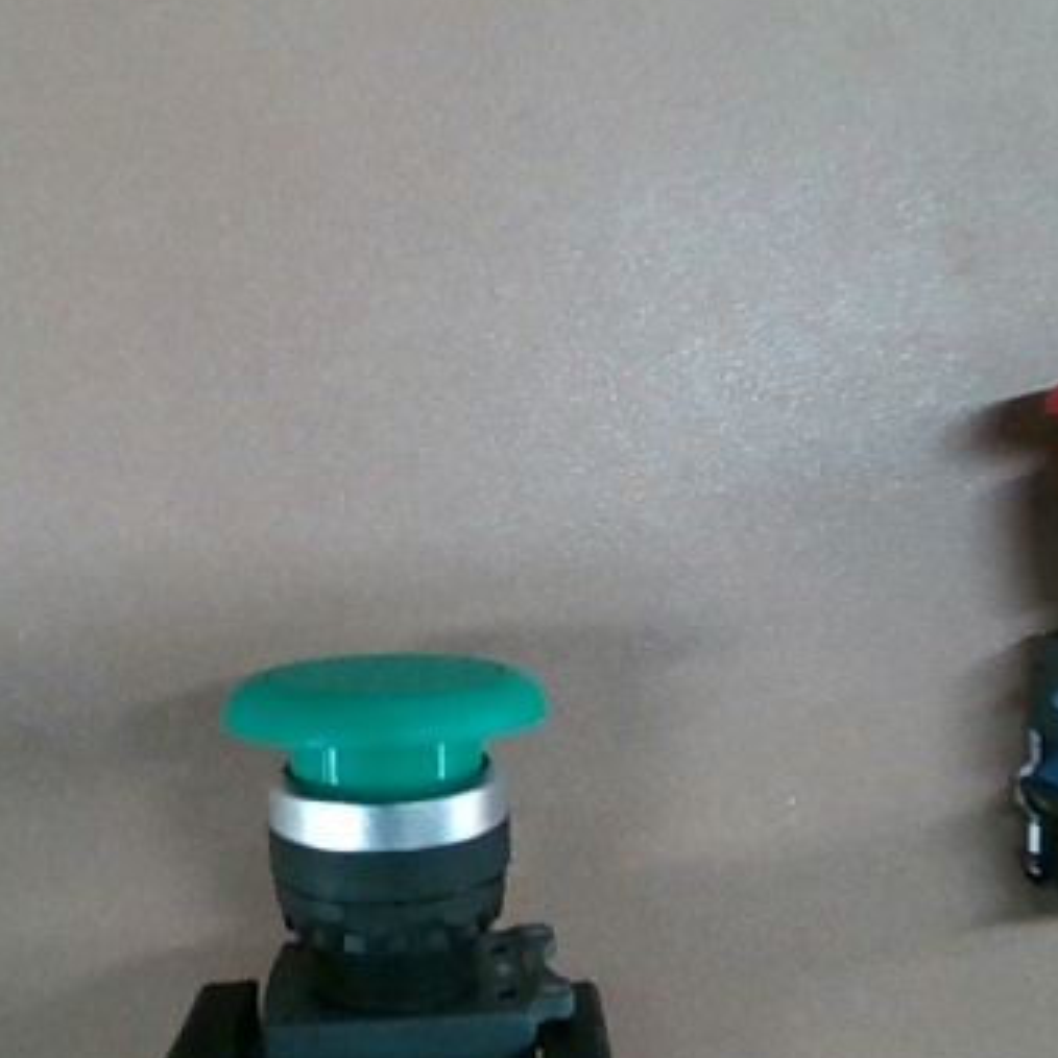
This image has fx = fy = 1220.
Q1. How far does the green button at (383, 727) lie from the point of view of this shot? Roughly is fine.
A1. 14 cm.

